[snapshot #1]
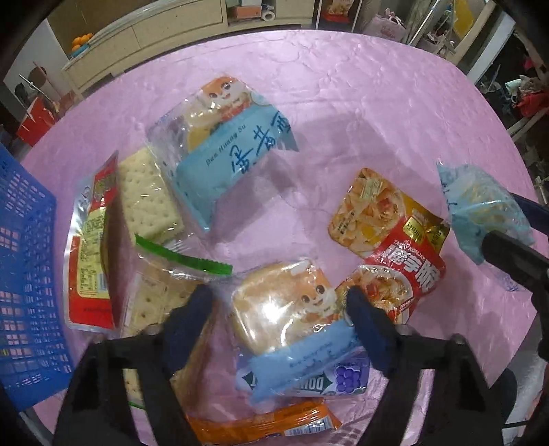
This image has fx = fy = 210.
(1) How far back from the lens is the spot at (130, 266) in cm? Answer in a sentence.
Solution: The spot at (130, 266) has a depth from the camera of 11.4cm.
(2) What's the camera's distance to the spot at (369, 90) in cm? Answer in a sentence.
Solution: The spot at (369, 90) appears at a camera distance of 16.6cm.
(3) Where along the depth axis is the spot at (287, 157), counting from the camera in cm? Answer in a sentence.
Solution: The camera sees the spot at (287, 157) at a depth of 13.9cm.
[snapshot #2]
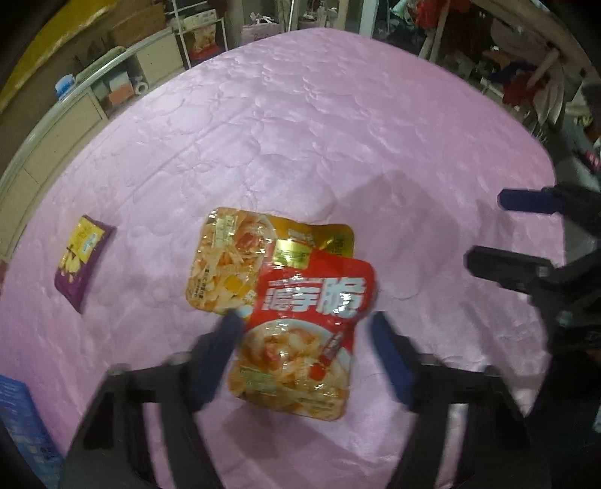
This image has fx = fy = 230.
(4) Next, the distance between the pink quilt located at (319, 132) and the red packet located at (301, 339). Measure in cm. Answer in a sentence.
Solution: The 3D distance between the pink quilt located at (319, 132) and the red packet located at (301, 339) comes to 15.3cm.
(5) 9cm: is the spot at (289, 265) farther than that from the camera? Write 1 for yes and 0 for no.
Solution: 1
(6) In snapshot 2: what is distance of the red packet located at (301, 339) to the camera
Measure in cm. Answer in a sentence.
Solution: The red packet located at (301, 339) appears at a camera distance of 10.6cm.
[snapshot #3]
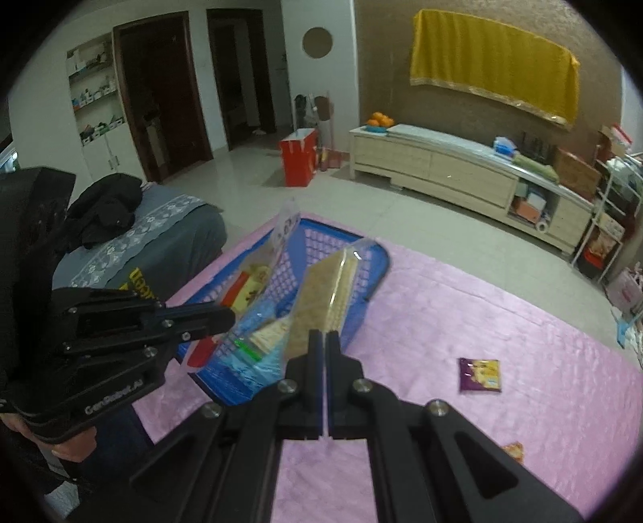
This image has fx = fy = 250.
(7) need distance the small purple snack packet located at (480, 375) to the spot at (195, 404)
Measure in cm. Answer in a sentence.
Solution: Measured point to point, the small purple snack packet located at (480, 375) and the spot at (195, 404) are 41.7cm apart.
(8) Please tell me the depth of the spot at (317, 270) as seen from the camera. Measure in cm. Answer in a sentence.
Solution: Seen from the camera, the spot at (317, 270) lies at a depth of 16.8cm.
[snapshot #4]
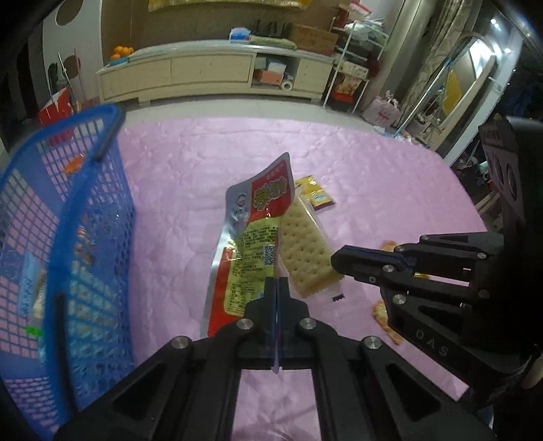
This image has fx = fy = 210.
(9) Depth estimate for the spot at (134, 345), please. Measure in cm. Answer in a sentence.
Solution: Measured from the camera, the spot at (134, 345) is 13.3cm away.
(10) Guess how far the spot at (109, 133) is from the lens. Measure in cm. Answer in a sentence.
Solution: The spot at (109, 133) lies at roughly 9.9cm from the camera.
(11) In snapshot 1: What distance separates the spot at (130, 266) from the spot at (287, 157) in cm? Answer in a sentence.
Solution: Measured in 3D, the distance from the spot at (130, 266) to the spot at (287, 157) is 13.1cm.
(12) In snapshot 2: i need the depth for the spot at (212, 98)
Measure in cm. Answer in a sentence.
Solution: The distance between the lens and the spot at (212, 98) is 19.4cm.
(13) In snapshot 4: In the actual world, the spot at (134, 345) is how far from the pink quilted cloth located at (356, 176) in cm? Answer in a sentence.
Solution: The spot at (134, 345) and the pink quilted cloth located at (356, 176) sit about 37.2cm from each other.
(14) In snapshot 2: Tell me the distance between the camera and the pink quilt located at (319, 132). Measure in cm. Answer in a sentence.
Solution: The camera is separated from the pink quilt located at (319, 132) by 16.9cm.
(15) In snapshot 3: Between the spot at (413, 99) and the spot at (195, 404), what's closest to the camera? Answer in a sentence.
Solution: Of the spot at (413, 99) and the spot at (195, 404), the camera is closer to the spot at (195, 404).
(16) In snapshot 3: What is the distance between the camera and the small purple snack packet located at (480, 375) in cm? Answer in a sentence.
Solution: The distance between the lens and the small purple snack packet located at (480, 375) is 28.2cm.
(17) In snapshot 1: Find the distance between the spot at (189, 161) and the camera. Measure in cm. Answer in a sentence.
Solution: The camera is separated from the spot at (189, 161) by 9.7cm.
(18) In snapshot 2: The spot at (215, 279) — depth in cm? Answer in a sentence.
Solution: Seen from the camera, the spot at (215, 279) lies at a depth of 12.0cm.
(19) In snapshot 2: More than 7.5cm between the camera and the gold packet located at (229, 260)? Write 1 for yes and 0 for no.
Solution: 1
